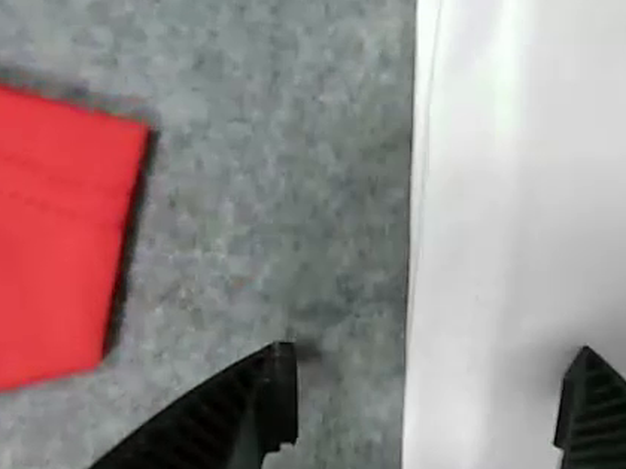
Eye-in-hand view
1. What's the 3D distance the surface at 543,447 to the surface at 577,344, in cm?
2.2 cm
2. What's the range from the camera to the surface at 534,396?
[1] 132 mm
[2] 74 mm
[1]
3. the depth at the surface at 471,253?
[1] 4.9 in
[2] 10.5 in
[1]
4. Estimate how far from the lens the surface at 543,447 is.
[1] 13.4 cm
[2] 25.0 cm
[1]
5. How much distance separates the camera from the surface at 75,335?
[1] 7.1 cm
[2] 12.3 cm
[2]
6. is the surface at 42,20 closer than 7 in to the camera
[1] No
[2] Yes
[2]
